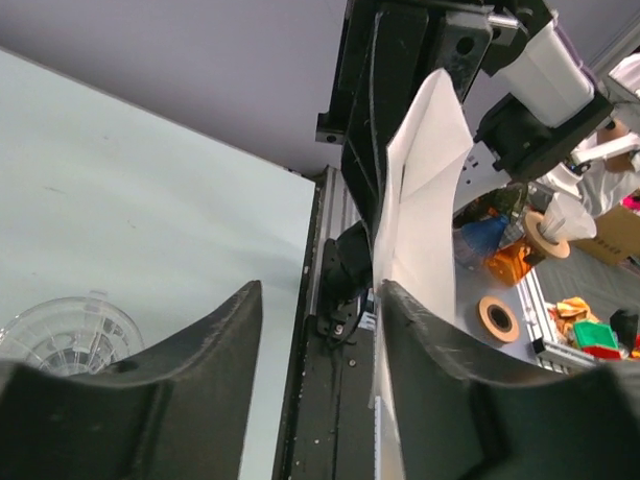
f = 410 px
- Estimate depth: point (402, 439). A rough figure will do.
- It's 4 in away.
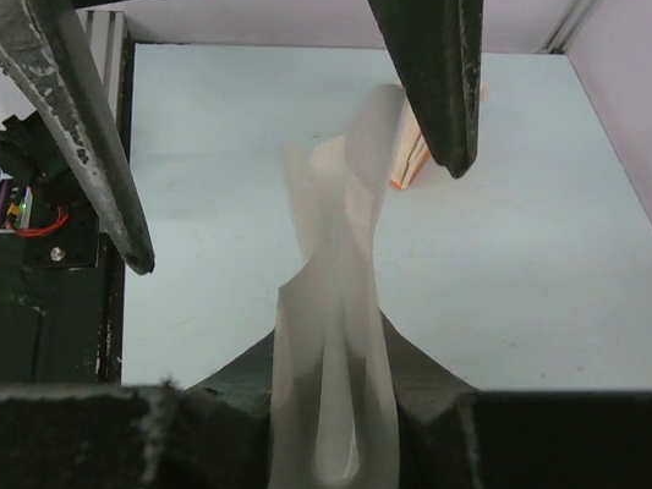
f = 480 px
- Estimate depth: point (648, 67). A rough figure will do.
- It's 27 in away.
